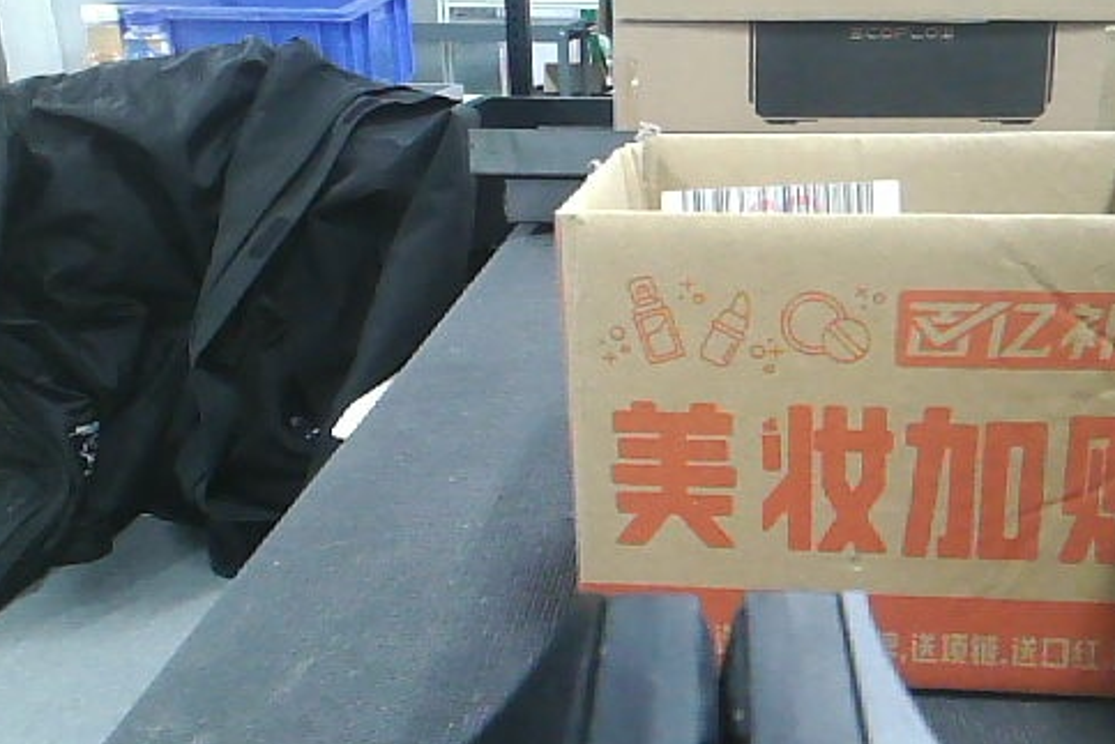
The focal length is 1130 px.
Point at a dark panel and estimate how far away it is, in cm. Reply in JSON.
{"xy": [904, 72], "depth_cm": 87.0}
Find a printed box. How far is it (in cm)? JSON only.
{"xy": [911, 418], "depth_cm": 32.8}
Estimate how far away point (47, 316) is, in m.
1.011
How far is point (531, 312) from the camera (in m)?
0.748
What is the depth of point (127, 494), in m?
1.061
